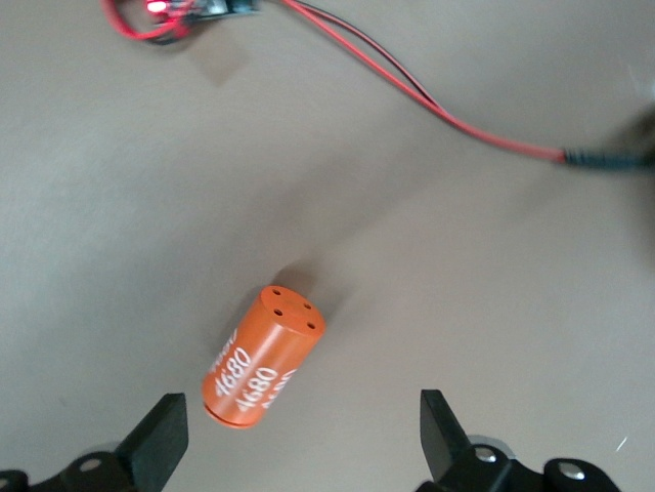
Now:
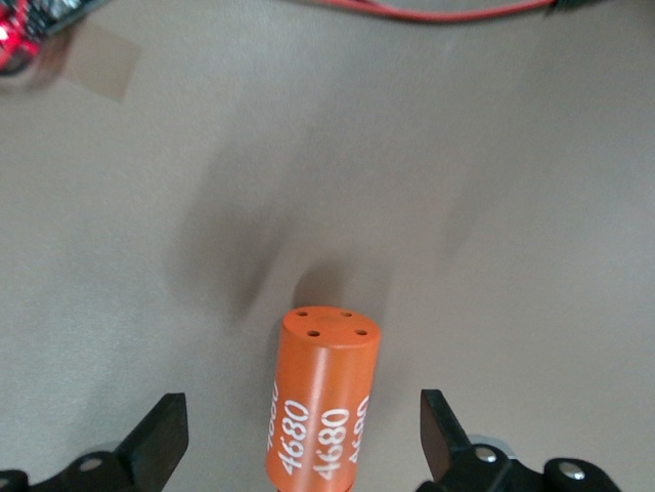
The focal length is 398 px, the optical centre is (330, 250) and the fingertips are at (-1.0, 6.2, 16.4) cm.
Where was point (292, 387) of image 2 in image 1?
[246, 340]
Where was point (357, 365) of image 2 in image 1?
[297, 347]
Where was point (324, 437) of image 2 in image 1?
[253, 383]
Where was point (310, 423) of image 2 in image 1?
[247, 370]
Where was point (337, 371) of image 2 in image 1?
[282, 345]
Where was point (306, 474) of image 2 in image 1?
[229, 400]
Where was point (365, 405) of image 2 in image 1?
[290, 375]
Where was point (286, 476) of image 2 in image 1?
[214, 395]
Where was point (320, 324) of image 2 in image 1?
[286, 307]
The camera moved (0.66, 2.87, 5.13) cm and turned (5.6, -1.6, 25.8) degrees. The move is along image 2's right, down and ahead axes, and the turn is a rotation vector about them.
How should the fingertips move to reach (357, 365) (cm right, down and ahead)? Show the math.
Same point in image 1: (297, 347)
Lens distortion: small
Corrected for the turn = (297, 347) rotated by (-5.6, 1.6, -25.8) degrees = (363, 390)
Parallax in y = 390 - 365 = 25 px
Pixels from centre = 390 - 250 = 140 px
Depth = (focal length * move down - pixels from centre * move ahead) / parallax = (398 * 2.87 - 140 * 5.13) / 25 = (1142.26 - 718.2) / 25 = 424.06 / 25 = 17.0 cm
Right of the camera = (x - centre x) * depth / focal length = (357 - 330) * 17.0 / 398 = 1.2 cm
Down from the camera = (y - centre y) * depth / focal length = (365 - 250) * 17.0 / 398 = 4.9 cm
Offset = (right, down, depth) - fingertips = (1.2, 4.9, 17.0) - (-1.0, 6.2, 16.4) = (2.2, -1.3, 0.6) cm
Between the fingers? maybe
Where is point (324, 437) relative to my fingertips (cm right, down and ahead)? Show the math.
Same point in image 1: (253, 383)
Lens distortion: small
Corrected for the turn = (253, 383) rotated by (-5.6, 1.6, -25.8) degrees = (338, 445)
Parallax in x = 338 - 324 = 14 px
Pixels from centre = 338 - 330 = 8 px
Depth = (focal length * move right - pixels from centre * move ahead) / parallax = (398 * 0.66 - 8 * 5.13) / 14 = (262.68 - 41.04) / 14 = 221.64 / 14 = 15.8 cm
Right of the camera = (x - centre x) * depth / focal length = (324 - 330) * 15.8 / 398 = -0.2 cm
Down from the camera = (y - centre y) * depth / focal length = (437 - 250) * 15.8 / 398 = 7.4 cm
Offset = (right, down, depth) - fingertips = (-0.2, 7.4, 15.8) - (-1.0, 6.2, 16.4) = (0.8, 1.2, -0.6) cm
Between the fingers? maybe
